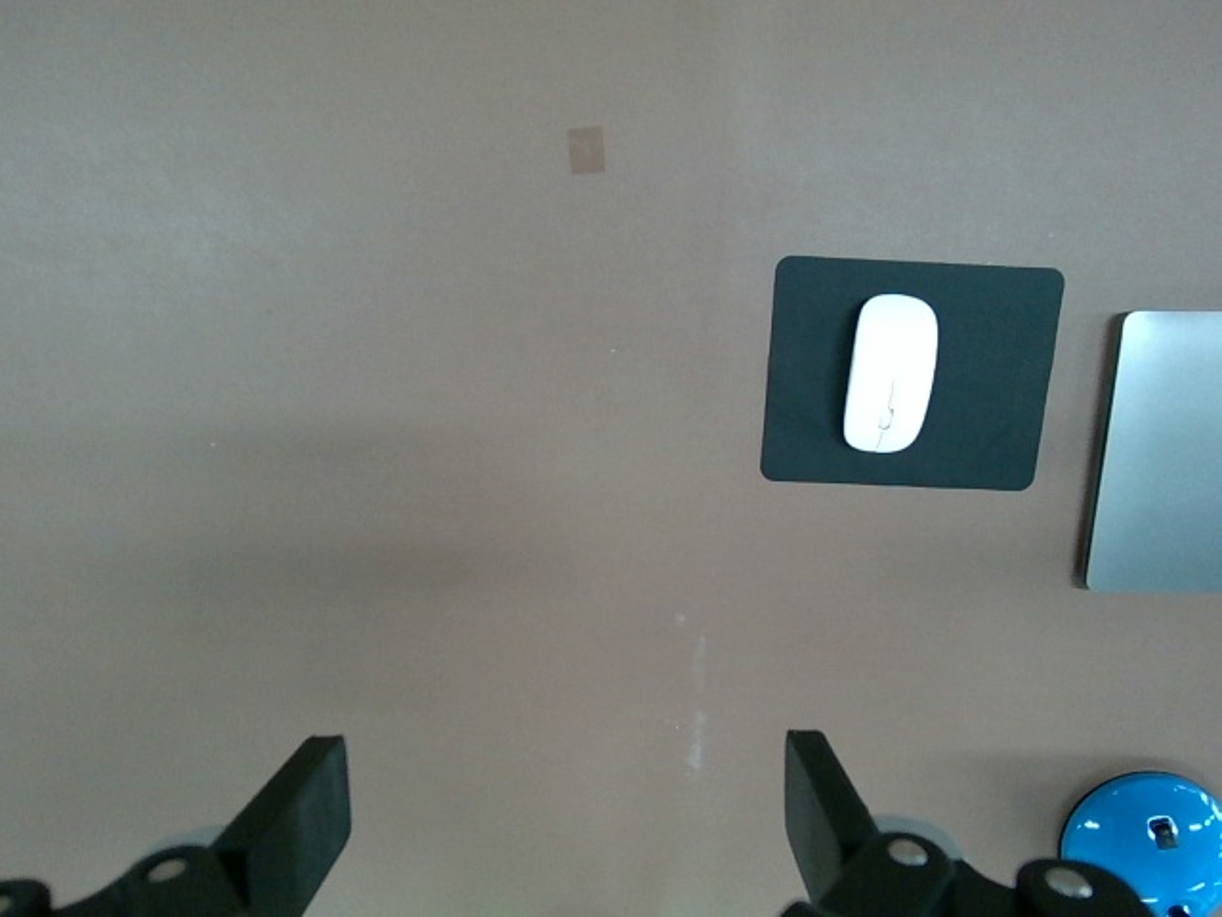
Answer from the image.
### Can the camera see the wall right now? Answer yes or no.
No.

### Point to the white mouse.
(x=888, y=371)

